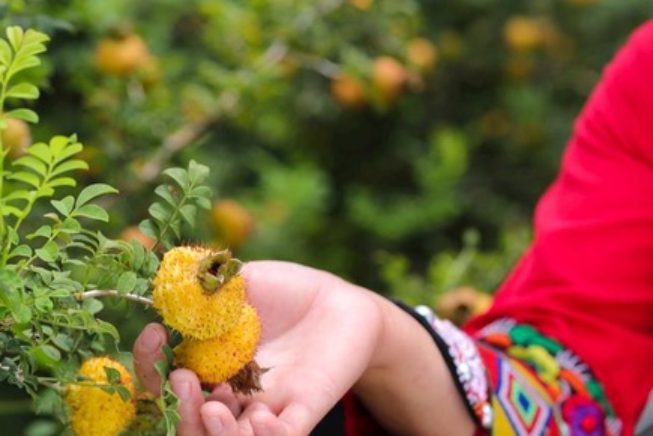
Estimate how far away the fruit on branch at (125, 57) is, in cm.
232.3
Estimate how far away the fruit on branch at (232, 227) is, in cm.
267.8
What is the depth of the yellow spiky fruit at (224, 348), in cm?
170.4
